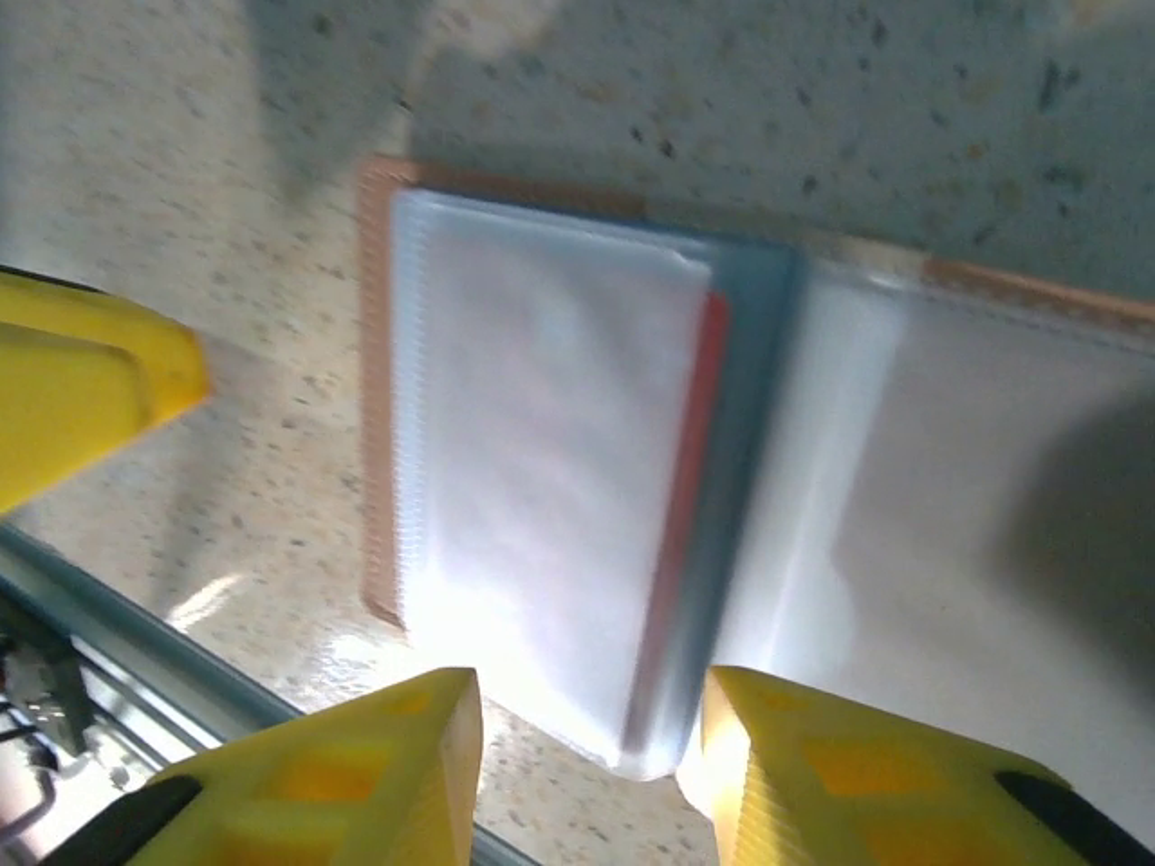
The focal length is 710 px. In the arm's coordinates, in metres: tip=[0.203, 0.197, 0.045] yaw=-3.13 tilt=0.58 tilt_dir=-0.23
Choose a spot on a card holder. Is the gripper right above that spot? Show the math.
Card holder: at (524, 433)
Where the gripper would land: (680, 605)
Offset right in the image ~ -0.028 m
Offset up in the image ~ 0.026 m
Image right, in the arm's axes = (cos(yaw), sin(yaw)) = (cos(-3.13), sin(-3.13)) = (-1.000, -0.012)
Image up, in the arm's axes = (-sin(yaw), cos(yaw)) = (0.012, -1.000)
Move = offset right * image right + offset up * image up = -0.028 * (-1.000, -0.012) + 0.026 * (0.012, -1.000) = (0.028, -0.026) m
Goal = tip + move = (0.203, 0.197) + (0.028, -0.026) = (0.231, 0.171) m
Distance to move = sqrt(0.028**2 + (-0.026)**2) = 0.038 m
Lined up (within 0.02 m)? 0.038 >= 0.02, so no
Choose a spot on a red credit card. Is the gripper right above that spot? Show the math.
Red credit card: at (692, 488)
Where the gripper would land: (680, 605)
Offset right in the image ~ 0.002 m
Offset up in the image ~ 0.022 m
Image right, in the arm's axes = (cos(yaw), sin(yaw)) = (cos(-3.13), sin(-3.13)) = (-1.000, -0.012)
Image up, in the arm's axes = (-sin(yaw), cos(yaw)) = (0.012, -1.000)
Move = offset right * image right + offset up * image up = 0.002 * (-1.000, -0.012) + 0.022 * (0.012, -1.000) = (-0.002, -0.022) m
Goal = tip + move = (0.203, 0.197) + (-0.002, -0.022) = (0.201, 0.175) m
Distance to move = sqrt((-0.002)**2 + (-0.022)**2) = 0.022 m
Lined up (within 0.02 m)? 0.022 >= 0.02, so no
